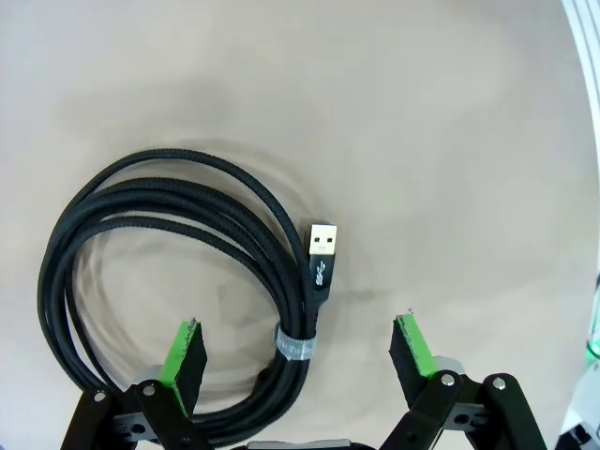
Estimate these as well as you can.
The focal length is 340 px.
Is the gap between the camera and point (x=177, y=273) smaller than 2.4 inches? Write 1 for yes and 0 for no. 0
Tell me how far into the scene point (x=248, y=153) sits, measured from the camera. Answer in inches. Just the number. 5.5
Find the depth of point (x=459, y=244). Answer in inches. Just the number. 6.0
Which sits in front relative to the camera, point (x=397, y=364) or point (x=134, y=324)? point (x=397, y=364)
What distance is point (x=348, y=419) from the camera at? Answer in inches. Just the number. 7.3
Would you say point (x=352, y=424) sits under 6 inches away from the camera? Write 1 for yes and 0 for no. 0
